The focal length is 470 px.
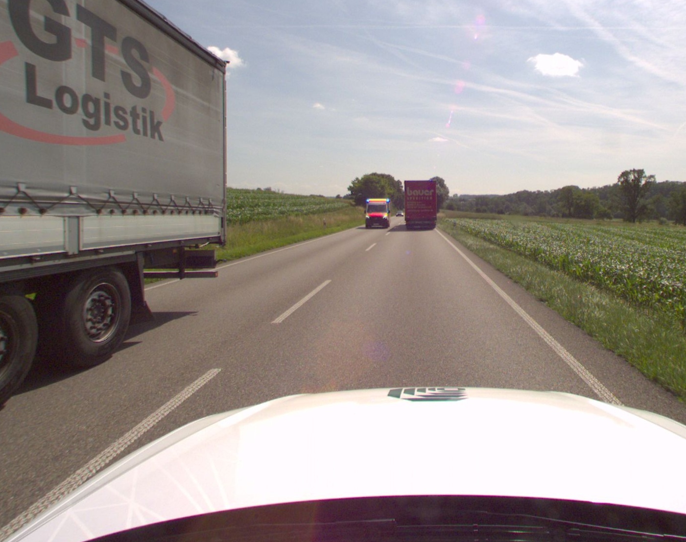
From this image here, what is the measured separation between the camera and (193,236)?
23.4 ft

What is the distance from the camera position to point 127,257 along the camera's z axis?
18.8 ft

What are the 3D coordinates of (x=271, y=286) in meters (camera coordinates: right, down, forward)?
(-1.43, 0.28, 10.50)

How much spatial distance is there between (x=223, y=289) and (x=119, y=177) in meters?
4.90

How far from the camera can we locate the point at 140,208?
590 cm

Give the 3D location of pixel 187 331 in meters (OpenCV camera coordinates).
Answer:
(-1.96, 0.74, 6.75)

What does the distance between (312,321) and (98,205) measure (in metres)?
2.97

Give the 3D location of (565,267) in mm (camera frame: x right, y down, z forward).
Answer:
(7396, -70, 14915)

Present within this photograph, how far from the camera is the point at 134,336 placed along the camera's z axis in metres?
6.26

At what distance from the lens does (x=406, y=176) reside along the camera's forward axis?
119 ft

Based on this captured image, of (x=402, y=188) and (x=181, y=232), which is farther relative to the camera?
(x=402, y=188)

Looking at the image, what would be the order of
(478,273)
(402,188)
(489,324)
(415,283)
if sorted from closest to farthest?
(489,324)
(415,283)
(478,273)
(402,188)

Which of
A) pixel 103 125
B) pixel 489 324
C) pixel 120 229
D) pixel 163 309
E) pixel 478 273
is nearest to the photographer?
pixel 103 125

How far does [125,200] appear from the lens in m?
5.63

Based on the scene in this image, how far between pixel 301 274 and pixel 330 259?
3551mm

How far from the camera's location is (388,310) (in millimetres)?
7357

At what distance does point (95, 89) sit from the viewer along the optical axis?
197 inches

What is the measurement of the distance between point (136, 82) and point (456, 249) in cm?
1410

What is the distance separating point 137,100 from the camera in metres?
5.62

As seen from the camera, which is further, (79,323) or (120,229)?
(120,229)

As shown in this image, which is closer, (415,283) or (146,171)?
(146,171)

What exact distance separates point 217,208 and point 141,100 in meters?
2.32

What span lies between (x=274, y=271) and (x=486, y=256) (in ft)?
20.1
